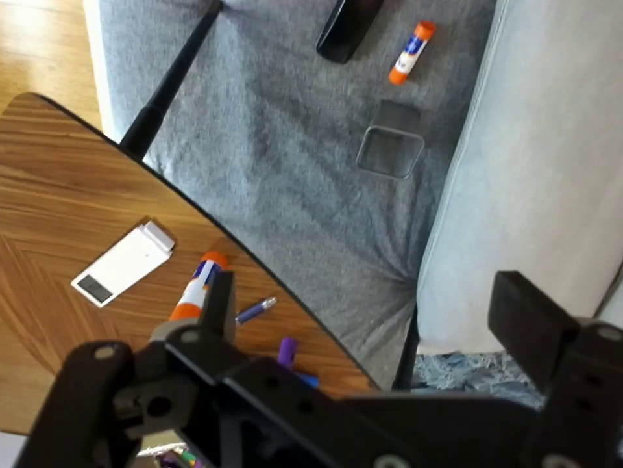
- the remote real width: 45 mm.
